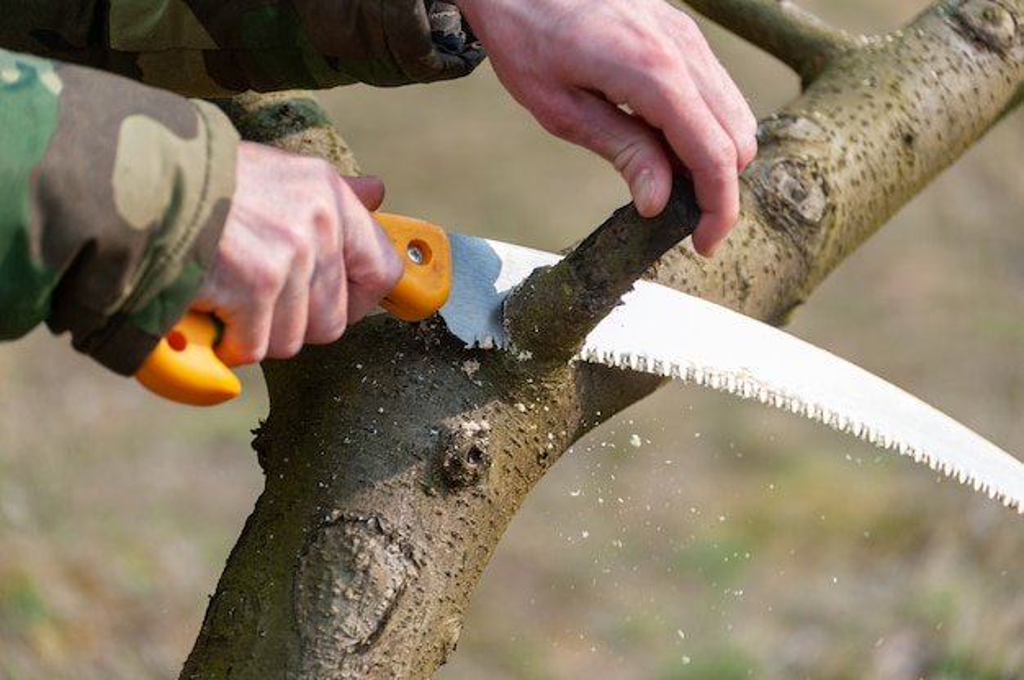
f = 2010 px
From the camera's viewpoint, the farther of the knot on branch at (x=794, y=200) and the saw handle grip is the knot on branch.
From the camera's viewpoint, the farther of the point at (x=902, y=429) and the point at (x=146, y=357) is the point at (x=902, y=429).
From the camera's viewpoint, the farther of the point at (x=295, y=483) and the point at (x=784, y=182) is the point at (x=784, y=182).
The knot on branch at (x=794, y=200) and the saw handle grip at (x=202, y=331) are 37.1 cm apart.
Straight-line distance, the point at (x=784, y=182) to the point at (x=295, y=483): 31.9 cm.
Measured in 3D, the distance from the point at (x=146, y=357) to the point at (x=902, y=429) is 41.0 cm.
